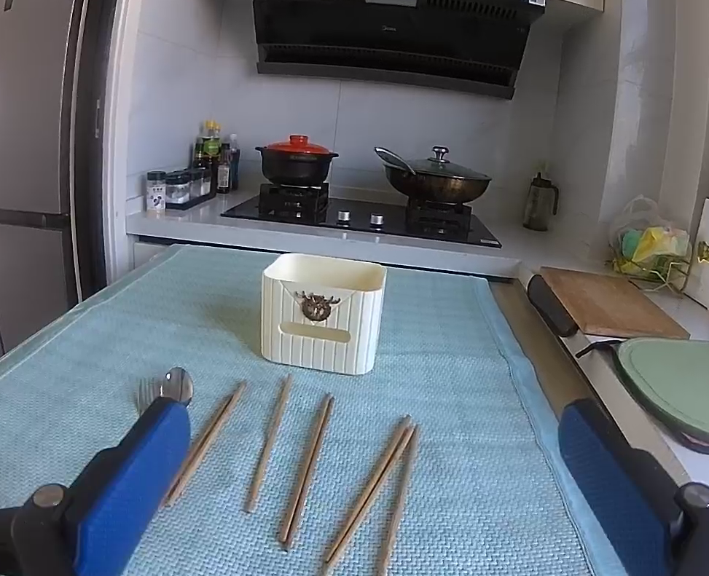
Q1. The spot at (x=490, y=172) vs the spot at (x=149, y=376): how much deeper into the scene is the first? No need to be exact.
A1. Approximately 963 mm.

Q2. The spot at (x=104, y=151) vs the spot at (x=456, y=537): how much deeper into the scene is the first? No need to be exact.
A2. Approximately 601 mm.

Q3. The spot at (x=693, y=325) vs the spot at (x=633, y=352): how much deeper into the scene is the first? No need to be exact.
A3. Approximately 161 mm.

